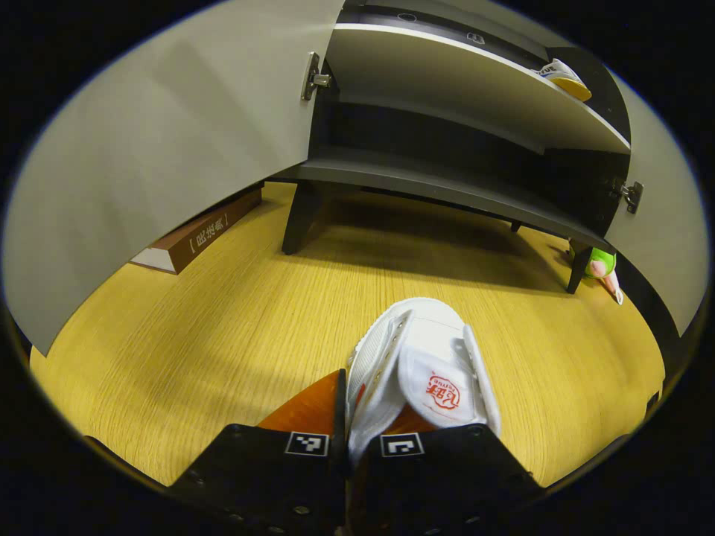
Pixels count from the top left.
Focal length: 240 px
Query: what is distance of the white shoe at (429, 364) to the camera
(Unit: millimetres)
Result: 119
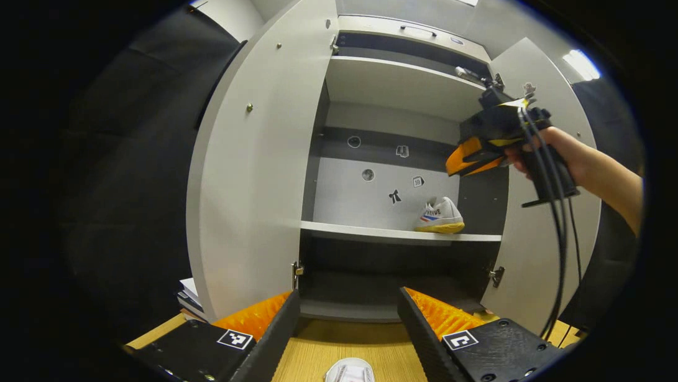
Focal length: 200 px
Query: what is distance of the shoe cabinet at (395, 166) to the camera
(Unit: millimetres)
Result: 576
